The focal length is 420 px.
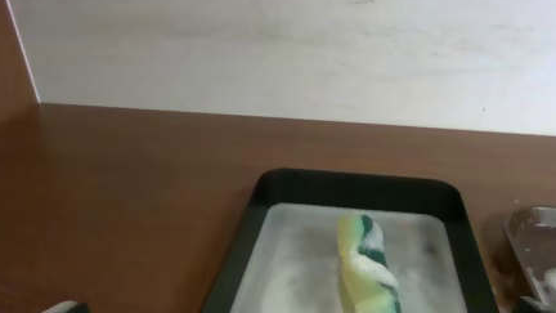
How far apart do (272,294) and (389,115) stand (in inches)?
14.53

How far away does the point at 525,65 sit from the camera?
532 mm

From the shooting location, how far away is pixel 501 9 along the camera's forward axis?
509mm

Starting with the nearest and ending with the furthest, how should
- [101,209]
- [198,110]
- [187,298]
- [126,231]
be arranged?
1. [187,298]
2. [126,231]
3. [101,209]
4. [198,110]

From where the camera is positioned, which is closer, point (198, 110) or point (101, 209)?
point (101, 209)

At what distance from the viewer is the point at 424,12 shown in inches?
20.84

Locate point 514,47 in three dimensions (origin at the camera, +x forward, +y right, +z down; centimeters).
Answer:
(52.5, 30.5, -14.1)

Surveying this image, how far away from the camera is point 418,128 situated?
1.962 feet

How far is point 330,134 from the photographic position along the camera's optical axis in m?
0.583

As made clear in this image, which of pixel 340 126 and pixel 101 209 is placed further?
pixel 340 126

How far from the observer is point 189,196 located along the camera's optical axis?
0.456 meters

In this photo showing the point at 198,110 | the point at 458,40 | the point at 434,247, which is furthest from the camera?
the point at 198,110

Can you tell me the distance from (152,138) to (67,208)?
172mm

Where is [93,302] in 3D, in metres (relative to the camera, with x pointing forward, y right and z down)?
(0.327, -0.143, 0.113)

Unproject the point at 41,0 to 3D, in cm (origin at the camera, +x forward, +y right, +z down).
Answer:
(65.2, -35.1, -23.1)

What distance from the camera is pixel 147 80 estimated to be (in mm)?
664

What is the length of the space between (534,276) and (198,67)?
50.6 cm

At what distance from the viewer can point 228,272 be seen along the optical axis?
0.315 meters

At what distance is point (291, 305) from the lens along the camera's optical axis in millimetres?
309

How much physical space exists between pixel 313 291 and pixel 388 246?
0.086 meters

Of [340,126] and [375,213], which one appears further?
[340,126]

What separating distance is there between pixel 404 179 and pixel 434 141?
193 millimetres

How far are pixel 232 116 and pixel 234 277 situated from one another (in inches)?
14.22
